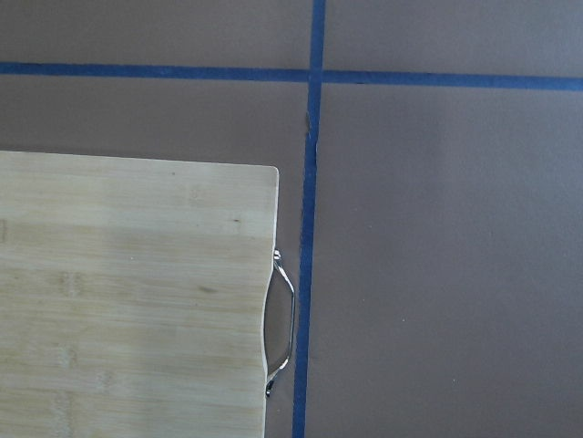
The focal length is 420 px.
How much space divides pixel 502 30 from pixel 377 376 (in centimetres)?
29.3

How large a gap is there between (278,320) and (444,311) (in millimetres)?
133

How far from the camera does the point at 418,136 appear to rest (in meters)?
0.336

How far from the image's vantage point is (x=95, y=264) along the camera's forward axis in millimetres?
334

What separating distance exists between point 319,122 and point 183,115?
0.363 feet

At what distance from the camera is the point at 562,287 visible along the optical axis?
33.4 cm

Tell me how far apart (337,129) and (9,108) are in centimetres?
27.2

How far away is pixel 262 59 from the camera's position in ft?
1.117

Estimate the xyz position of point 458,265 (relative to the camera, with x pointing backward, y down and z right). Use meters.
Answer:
(-0.337, 0.038, 0.133)

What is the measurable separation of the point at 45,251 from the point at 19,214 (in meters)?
0.036

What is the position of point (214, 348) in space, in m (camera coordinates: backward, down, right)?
(-0.334, 0.103, -0.062)

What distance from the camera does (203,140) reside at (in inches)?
13.48

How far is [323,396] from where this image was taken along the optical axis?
34.1 centimetres

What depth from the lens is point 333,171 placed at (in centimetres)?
33.9

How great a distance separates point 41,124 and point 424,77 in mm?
314

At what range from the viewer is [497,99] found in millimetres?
334

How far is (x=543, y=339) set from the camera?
1.099 feet

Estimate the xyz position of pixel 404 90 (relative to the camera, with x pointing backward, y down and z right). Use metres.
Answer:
(-0.336, -0.101, 0.090)
